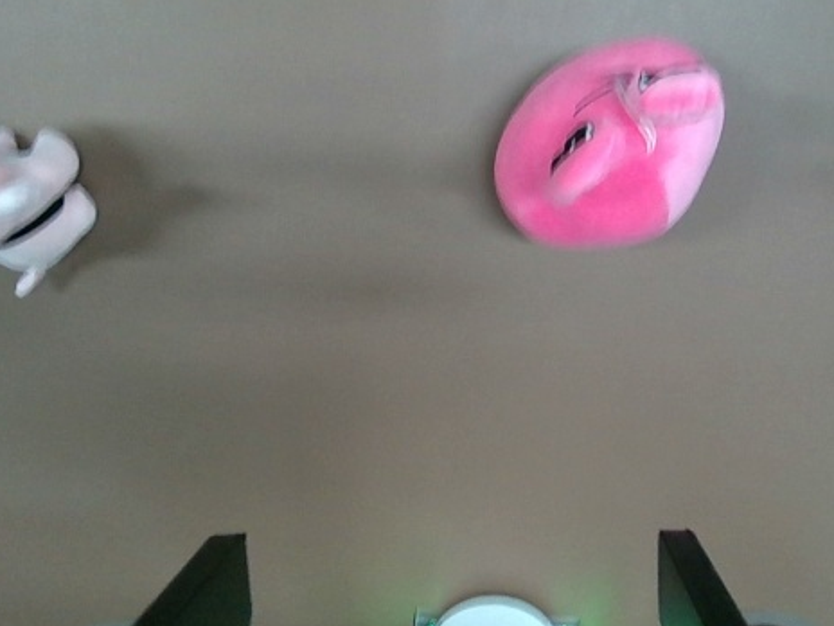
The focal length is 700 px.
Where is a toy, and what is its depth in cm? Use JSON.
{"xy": [606, 150], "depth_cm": 43.9}
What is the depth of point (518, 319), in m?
0.670
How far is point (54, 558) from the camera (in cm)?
75.2
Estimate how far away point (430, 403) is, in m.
0.696
